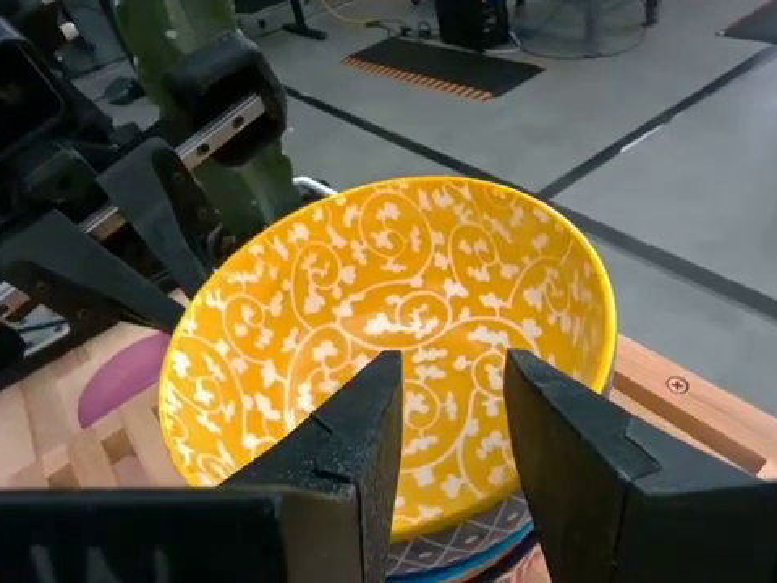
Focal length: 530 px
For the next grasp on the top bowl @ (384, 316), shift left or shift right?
Left.
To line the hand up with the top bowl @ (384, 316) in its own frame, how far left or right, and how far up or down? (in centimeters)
2.2cm to the left, then 2.1cm down.
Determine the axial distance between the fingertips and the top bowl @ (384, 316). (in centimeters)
8.1cm.
